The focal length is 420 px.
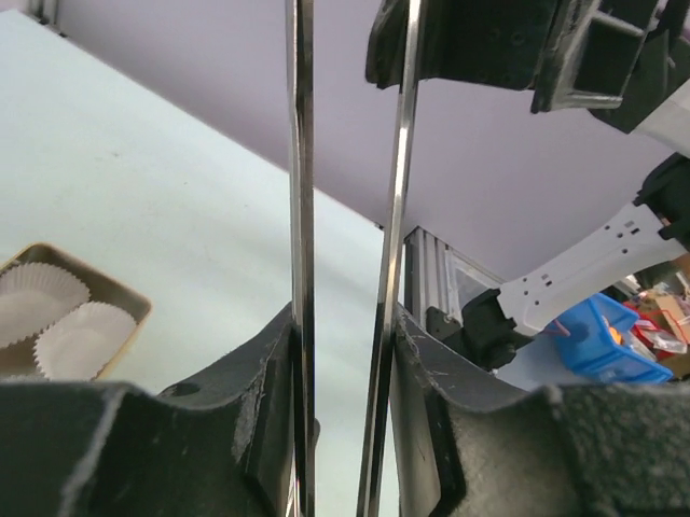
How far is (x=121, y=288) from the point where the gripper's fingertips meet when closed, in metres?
0.313

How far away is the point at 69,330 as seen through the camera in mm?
351

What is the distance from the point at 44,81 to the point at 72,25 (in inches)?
7.83

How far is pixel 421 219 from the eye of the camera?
2.785ft

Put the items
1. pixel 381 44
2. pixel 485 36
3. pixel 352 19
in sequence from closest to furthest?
1. pixel 381 44
2. pixel 485 36
3. pixel 352 19

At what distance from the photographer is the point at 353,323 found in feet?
1.938

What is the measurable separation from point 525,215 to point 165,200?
0.635 metres

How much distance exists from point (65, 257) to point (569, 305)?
0.536 m

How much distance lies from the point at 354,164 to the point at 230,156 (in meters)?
0.230

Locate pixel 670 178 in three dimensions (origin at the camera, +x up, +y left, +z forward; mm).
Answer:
(84, -323, 420)

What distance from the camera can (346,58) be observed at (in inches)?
26.18

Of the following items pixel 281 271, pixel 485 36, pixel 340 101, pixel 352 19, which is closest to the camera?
pixel 485 36

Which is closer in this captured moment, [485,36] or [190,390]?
[190,390]

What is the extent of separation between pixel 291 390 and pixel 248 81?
697 millimetres

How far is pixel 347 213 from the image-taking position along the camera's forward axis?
0.759 m

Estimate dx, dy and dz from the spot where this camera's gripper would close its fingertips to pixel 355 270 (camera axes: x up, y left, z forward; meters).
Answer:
(0.003, -0.012, 0.518)

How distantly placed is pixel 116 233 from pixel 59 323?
0.482ft

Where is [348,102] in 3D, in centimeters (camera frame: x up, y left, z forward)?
(26.9, 0.0, 71.1)

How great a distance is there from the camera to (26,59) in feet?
1.801

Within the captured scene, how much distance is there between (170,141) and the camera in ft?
2.000

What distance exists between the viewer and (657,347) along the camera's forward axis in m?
2.564

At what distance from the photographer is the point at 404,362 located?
101 mm

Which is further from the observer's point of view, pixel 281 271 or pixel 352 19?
pixel 352 19

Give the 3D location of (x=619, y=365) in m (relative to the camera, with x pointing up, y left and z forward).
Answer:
(-0.200, -0.522, 0.804)

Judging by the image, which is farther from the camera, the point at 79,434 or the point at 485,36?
the point at 485,36

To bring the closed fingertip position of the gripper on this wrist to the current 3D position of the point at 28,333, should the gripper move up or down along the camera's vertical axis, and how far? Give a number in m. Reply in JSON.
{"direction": "down", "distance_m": 0.040}

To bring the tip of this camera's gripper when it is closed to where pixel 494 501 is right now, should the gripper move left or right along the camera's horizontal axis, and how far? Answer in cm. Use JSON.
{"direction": "right", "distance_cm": 2.0}
